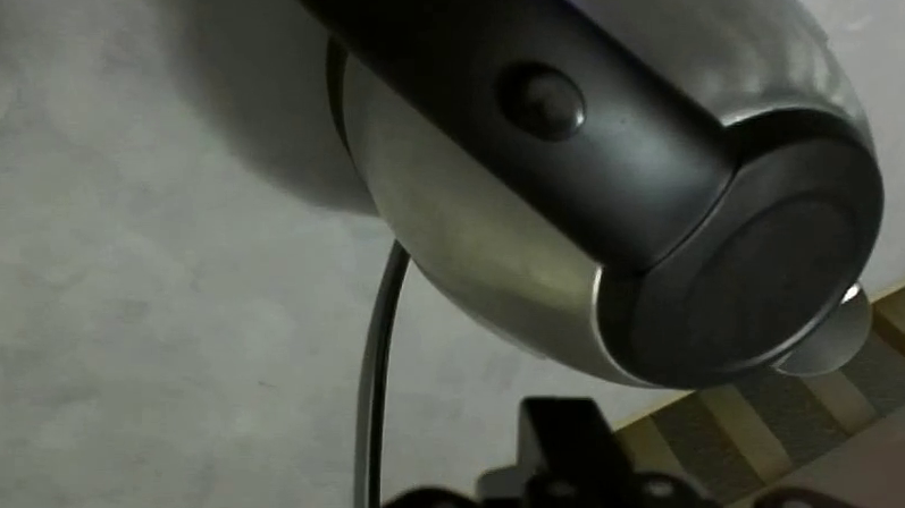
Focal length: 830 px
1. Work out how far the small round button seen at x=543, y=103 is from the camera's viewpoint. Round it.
approx. 18 cm
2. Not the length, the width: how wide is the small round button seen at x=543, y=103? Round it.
approx. 2 cm
